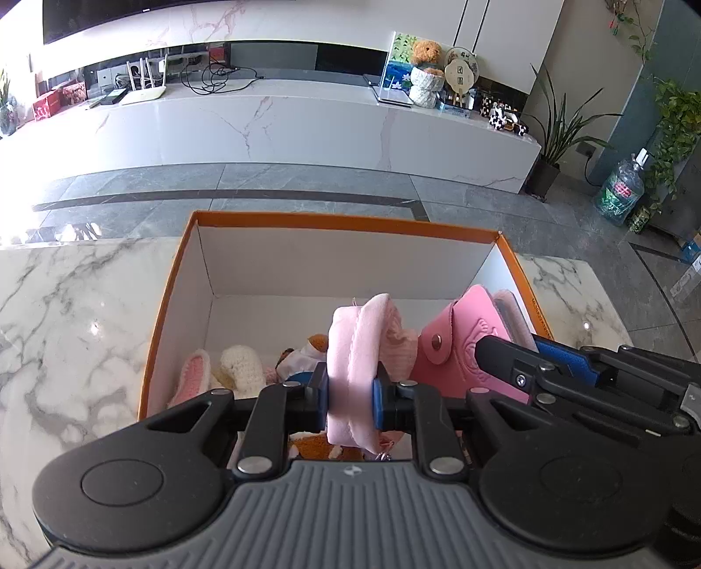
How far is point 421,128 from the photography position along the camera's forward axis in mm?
1199

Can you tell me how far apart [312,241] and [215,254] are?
0.305 feet

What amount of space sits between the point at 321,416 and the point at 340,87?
143.1 cm

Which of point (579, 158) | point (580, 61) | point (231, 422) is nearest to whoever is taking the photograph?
point (231, 422)

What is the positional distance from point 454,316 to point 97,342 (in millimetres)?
347

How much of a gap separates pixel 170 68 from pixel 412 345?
1516mm

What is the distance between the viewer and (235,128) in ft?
3.64

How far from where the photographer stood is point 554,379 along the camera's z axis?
9.8 centimetres

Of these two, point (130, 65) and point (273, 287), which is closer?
point (273, 287)

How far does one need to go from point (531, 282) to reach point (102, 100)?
5.463 feet

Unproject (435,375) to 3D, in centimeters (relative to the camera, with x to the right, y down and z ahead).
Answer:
(4.8, 4.7, 17.9)

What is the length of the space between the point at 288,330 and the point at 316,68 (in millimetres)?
1383

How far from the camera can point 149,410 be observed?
15.4 cm

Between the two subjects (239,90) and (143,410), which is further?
(239,90)

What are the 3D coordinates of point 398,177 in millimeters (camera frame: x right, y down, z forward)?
(202, -500, 1346)

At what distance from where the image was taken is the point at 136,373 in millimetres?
265

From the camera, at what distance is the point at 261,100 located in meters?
1.04

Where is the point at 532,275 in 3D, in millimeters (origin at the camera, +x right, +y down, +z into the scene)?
(285, -28, 459)

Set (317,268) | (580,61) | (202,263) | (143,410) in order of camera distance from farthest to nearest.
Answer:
(580,61)
(317,268)
(202,263)
(143,410)

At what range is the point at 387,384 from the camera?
116 millimetres

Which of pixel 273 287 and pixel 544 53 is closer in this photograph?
pixel 273 287

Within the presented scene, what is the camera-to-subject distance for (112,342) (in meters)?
0.28

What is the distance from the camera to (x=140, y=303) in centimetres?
31.3
